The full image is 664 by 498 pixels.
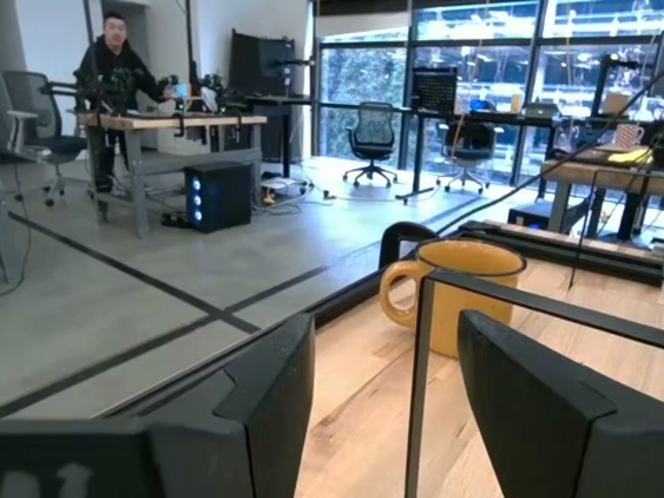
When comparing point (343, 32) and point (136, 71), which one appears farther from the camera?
point (343, 32)

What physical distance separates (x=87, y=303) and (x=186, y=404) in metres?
2.374

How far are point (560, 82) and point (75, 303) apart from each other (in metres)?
3.852

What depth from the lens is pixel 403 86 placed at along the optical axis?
4415 millimetres

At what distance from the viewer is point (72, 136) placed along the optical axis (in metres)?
3.583

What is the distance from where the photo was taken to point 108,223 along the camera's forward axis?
3299mm

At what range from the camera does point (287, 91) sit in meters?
3.808

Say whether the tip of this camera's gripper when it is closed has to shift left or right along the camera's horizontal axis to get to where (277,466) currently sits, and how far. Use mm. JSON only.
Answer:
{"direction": "left", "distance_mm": 22}

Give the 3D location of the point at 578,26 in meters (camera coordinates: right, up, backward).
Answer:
(2.001, 1.800, -3.562)

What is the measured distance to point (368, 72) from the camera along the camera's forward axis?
458.2cm

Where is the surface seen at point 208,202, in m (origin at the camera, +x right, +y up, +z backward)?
(-0.839, 0.315, -3.064)

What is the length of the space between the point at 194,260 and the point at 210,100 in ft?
4.512

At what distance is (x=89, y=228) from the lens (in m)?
3.183

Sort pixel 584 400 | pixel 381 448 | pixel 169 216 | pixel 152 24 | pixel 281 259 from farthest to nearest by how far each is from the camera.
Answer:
pixel 152 24 → pixel 169 216 → pixel 281 259 → pixel 381 448 → pixel 584 400

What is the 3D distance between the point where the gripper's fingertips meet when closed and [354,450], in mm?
251

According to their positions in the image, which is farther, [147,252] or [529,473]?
[147,252]

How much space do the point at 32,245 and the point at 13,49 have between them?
6.884ft

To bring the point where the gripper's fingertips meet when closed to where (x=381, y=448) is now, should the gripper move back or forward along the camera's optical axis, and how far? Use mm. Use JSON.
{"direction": "forward", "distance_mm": 217}

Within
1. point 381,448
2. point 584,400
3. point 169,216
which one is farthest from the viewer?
point 169,216

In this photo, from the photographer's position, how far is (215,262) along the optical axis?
104.78 inches

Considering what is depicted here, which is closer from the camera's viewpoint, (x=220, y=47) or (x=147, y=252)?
(x=147, y=252)

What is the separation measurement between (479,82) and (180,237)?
9.575 ft

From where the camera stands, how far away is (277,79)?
3748 millimetres

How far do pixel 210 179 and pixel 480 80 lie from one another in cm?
258.9

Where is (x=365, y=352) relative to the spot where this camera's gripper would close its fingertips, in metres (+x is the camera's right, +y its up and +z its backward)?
(0.021, -0.084, -0.342)

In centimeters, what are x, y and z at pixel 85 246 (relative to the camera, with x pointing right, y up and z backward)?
(-154.9, 1.3, -283.4)

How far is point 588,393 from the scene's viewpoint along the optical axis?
64mm
